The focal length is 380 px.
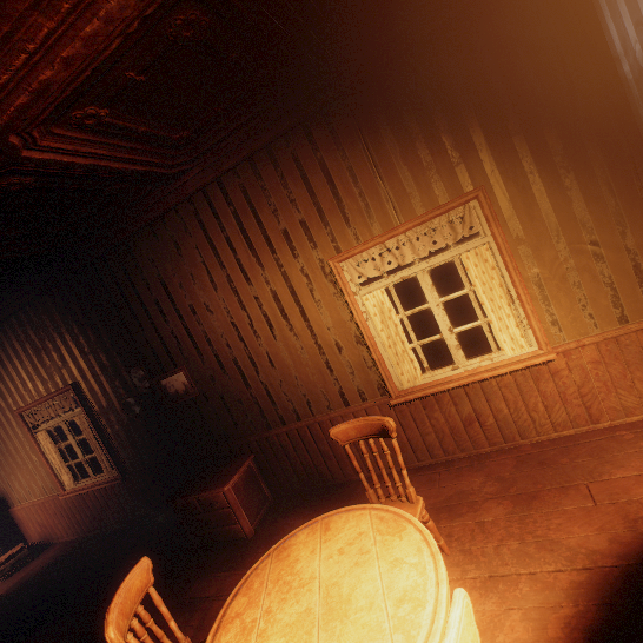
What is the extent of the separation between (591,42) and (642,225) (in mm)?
1447

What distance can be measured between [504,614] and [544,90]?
374 centimetres

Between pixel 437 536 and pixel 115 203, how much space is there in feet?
14.2

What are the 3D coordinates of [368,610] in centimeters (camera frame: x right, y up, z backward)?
(23, -141, -189)

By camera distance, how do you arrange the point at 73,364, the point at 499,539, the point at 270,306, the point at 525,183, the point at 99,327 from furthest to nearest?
the point at 73,364 > the point at 99,327 > the point at 270,306 > the point at 525,183 > the point at 499,539

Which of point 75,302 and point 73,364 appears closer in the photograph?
point 75,302

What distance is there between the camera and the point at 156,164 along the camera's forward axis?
352 centimetres

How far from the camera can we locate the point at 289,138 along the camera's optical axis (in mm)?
3662

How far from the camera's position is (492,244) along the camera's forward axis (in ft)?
10.8

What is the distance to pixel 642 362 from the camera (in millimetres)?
3188

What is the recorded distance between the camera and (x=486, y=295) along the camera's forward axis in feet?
11.3

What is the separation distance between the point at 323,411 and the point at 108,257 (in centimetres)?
334

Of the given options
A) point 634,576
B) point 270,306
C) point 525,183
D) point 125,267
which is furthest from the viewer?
point 125,267

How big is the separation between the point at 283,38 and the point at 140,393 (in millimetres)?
4600

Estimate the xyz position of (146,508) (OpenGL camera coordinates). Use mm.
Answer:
(-2670, -2838, -5914)

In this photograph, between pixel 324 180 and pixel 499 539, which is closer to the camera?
pixel 499 539

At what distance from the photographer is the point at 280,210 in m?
3.90

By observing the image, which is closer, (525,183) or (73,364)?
(525,183)

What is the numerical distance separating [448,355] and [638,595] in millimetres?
7789

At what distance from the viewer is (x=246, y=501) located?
180 inches

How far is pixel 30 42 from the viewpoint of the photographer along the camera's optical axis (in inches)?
69.3

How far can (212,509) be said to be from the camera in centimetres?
443

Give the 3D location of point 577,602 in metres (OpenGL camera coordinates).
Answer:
(1.51, -1.64, -2.25)
